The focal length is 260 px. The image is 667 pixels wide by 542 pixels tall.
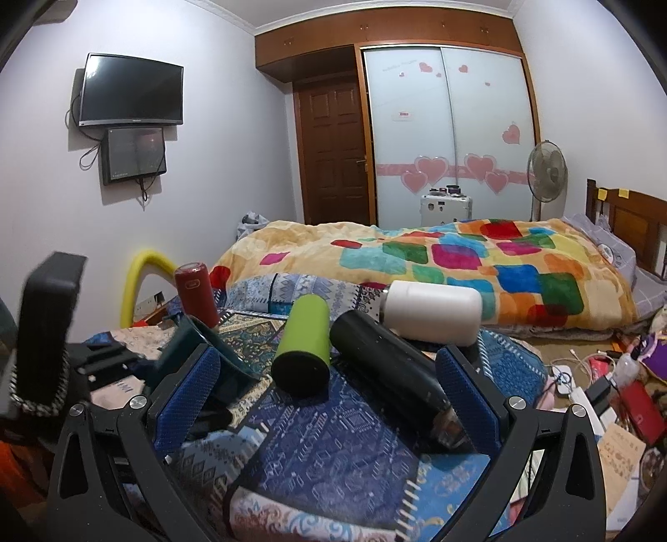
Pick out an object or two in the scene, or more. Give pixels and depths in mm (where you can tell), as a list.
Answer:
- blue cloth [333,450]: 200 mm
- bed [417,267]: 686 mm
- red bottle [195,294]: 372 mm
- white bottle [433,311]: 308 mm
- floor [554,349]
- teal cup [180,345]

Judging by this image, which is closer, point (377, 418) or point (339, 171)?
point (377, 418)

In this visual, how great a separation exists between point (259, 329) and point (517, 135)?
7.691 ft

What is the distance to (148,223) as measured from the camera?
1177 mm

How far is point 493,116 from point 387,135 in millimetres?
957

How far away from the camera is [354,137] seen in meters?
2.468

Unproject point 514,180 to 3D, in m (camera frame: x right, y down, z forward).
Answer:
(1.557, -0.795, 1.604)

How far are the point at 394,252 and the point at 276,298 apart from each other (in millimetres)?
368

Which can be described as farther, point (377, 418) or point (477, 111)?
point (477, 111)

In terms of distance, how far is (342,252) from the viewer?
2.391 feet

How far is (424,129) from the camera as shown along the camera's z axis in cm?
174.3

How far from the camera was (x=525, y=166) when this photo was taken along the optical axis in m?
1.516

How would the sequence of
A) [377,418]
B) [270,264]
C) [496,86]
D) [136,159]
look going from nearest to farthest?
[377,418], [270,264], [136,159], [496,86]

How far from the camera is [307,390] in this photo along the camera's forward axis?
0.883 ft

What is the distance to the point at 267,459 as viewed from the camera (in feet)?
0.624

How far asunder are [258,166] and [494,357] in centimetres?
236.2

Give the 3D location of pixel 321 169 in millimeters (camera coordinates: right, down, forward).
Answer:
(-57, -1204, 2735)

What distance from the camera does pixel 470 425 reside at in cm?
7.2
